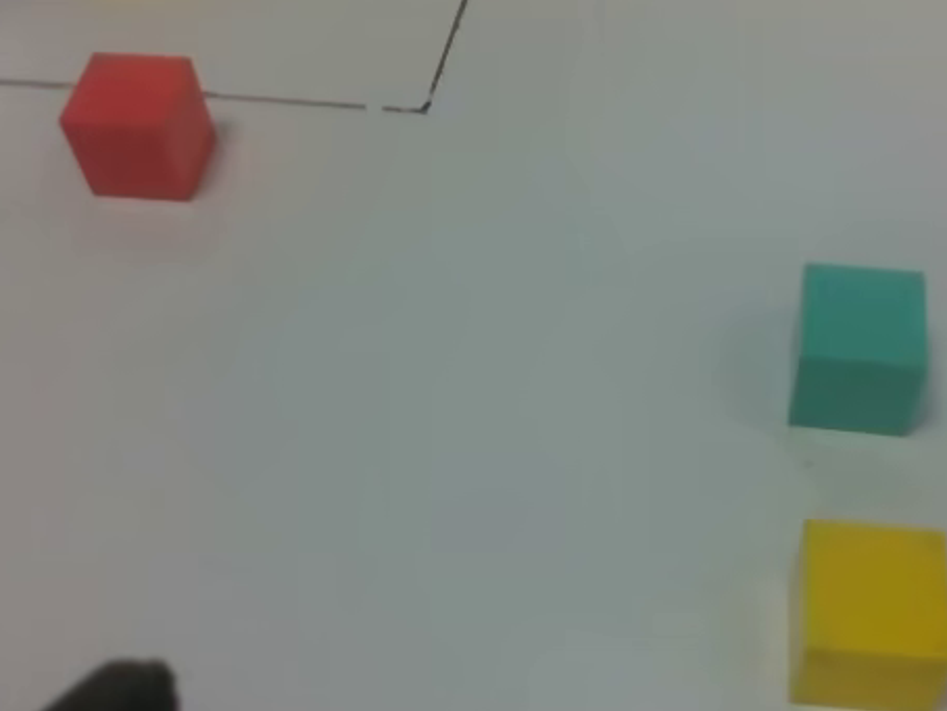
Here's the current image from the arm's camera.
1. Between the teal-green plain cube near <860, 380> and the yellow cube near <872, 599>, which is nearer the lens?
the yellow cube
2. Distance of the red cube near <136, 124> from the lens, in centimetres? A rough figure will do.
48 centimetres
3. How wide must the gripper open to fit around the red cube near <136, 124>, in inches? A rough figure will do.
2 inches
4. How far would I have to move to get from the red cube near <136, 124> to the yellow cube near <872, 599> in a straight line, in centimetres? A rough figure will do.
32 centimetres
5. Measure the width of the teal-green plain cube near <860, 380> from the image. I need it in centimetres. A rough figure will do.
4 centimetres
